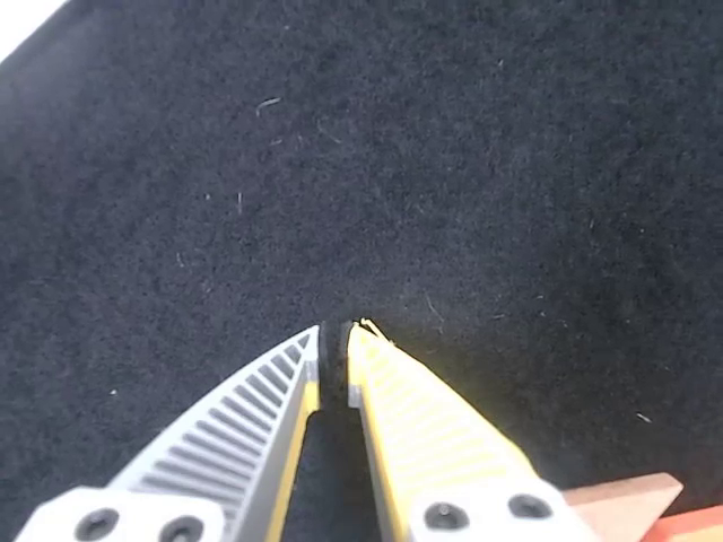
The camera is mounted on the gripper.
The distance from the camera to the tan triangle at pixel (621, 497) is 132 mm.
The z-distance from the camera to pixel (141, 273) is 131 mm.
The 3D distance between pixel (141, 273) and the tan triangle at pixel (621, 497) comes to 135 mm.
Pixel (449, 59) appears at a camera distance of 132 mm.
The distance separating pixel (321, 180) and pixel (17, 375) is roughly 91 mm.
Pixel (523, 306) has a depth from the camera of 137 mm.
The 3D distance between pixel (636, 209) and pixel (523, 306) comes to 40 mm.
